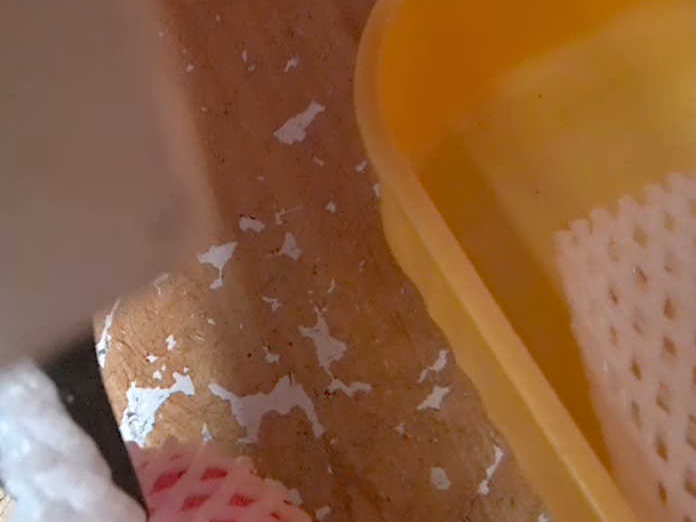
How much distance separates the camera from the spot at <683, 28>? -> Roughly 10.1 inches
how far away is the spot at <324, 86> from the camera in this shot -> Roughly 9.9 inches
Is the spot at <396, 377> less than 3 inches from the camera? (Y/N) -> N
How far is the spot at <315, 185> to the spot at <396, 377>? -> Roughly 2.6 inches
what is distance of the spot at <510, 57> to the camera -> Roughly 9.4 inches
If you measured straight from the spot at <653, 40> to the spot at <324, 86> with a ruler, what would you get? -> Roughly 4.1 inches
